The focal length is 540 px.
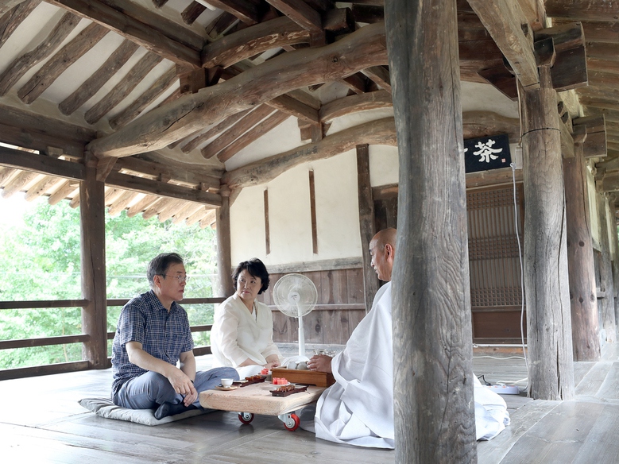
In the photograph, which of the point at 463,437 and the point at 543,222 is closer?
the point at 463,437

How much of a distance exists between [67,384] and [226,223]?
14.0 ft

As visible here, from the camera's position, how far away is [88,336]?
6466mm

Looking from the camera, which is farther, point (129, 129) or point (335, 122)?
point (335, 122)

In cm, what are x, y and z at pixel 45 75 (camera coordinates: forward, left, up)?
(580, 287, 171)

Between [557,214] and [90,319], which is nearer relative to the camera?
[557,214]

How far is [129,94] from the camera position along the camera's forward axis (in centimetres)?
656

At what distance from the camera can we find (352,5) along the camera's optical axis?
550 cm

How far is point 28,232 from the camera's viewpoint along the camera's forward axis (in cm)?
1724

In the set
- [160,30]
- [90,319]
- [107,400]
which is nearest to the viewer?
[107,400]

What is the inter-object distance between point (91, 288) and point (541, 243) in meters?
5.06

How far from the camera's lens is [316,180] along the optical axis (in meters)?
8.41

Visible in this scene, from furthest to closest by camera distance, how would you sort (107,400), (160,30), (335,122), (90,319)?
(335,122) > (90,319) > (160,30) > (107,400)

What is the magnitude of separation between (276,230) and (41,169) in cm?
378

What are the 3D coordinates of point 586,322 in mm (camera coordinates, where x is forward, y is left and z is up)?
(5696, -2813, -928)

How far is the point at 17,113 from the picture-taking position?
5.89 meters

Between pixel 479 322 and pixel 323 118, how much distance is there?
3.47 m

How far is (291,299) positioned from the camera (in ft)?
15.6

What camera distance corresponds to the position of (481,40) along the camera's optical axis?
15.8 feet

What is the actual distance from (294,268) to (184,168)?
2.28 m

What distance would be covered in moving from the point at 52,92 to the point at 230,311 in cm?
399

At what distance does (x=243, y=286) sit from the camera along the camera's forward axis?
4.07 meters

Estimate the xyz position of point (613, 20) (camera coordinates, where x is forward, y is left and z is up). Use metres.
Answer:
(3.96, -2.14, 1.50)
